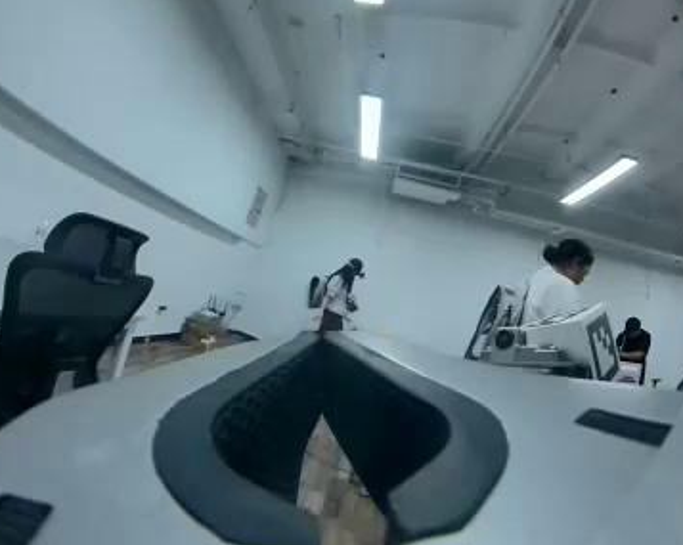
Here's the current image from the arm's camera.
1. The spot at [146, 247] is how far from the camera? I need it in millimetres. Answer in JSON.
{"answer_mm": 2182}
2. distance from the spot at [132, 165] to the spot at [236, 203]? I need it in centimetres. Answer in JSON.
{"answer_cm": 163.3}
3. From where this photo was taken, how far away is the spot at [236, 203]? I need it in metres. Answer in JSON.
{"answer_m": 3.265}
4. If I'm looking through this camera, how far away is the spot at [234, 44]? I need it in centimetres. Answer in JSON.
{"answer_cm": 205.9}
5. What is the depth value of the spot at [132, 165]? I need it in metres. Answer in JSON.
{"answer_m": 1.650}
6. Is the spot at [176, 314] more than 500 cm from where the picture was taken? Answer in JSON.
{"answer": false}
